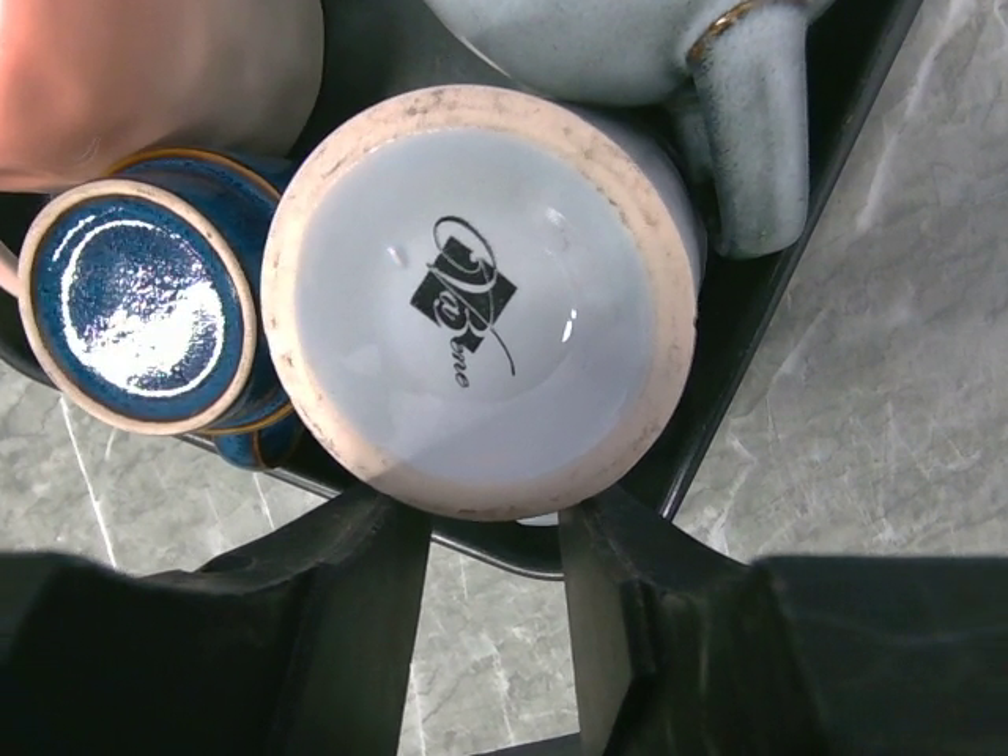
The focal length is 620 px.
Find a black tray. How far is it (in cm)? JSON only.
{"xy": [389, 48], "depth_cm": 17.4}
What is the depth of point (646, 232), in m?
0.085
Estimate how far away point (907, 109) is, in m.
0.155
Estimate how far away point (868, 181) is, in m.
0.162
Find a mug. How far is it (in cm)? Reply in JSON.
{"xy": [142, 260], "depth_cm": 11.6}
